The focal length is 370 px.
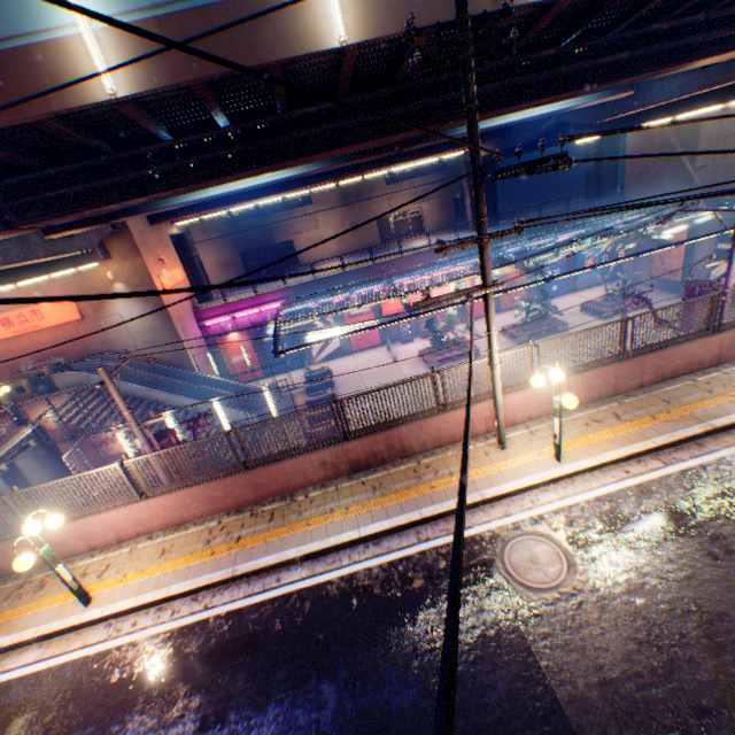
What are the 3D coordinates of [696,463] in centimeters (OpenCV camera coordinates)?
(697, 203, 778)

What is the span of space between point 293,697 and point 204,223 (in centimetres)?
4980

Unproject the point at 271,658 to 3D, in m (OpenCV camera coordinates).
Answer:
(-1.63, 4.94, 6.23)

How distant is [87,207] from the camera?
1126cm

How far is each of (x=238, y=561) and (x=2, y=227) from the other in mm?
12178

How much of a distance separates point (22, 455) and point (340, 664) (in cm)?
2070

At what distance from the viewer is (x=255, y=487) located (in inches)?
364

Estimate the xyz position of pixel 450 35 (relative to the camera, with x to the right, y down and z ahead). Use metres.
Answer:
(2.16, -8.64, 9.55)

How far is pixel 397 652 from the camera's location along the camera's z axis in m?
5.88

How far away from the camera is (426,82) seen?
437 inches

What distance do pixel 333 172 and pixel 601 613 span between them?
28.3m

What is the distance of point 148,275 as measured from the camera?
2412 centimetres

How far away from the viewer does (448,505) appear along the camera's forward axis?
8.00 metres

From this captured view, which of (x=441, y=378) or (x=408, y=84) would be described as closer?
(x=441, y=378)

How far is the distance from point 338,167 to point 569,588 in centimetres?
1810

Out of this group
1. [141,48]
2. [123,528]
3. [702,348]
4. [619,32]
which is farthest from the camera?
[619,32]

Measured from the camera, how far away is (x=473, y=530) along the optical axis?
7.57 meters

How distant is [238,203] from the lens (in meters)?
26.5

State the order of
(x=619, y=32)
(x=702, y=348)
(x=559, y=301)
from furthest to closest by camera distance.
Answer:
(x=559, y=301) > (x=619, y=32) > (x=702, y=348)

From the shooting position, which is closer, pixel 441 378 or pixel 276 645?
pixel 276 645

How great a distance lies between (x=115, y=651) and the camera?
6.97 m

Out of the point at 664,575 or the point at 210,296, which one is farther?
the point at 210,296

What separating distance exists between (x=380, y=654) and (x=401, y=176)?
51369mm
